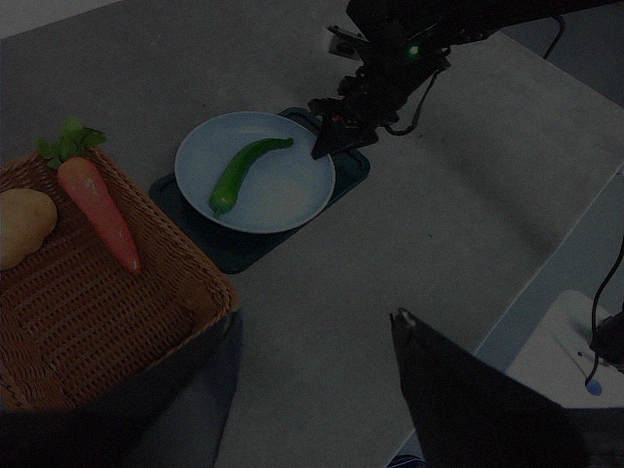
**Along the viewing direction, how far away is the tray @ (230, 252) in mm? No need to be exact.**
Approximately 513 mm

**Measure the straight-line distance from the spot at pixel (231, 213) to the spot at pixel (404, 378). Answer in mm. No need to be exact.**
Approximately 450 mm

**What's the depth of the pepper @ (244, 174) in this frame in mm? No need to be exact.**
Approximately 561 mm

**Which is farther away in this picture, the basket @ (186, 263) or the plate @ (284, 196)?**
The plate

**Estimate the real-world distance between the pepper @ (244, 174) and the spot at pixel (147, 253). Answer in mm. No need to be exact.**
Approximately 156 mm

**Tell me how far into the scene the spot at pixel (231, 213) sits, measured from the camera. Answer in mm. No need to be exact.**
Approximately 547 mm

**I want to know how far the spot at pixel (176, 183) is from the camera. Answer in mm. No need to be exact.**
Approximately 557 mm

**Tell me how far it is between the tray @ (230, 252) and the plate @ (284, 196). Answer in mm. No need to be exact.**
Approximately 109 mm

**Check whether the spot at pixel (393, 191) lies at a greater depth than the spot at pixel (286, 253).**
Yes

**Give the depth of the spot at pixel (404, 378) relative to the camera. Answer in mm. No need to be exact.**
Approximately 123 mm

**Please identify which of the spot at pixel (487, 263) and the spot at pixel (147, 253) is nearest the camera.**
The spot at pixel (147, 253)

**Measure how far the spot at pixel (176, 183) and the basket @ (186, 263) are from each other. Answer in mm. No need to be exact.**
Approximately 154 mm

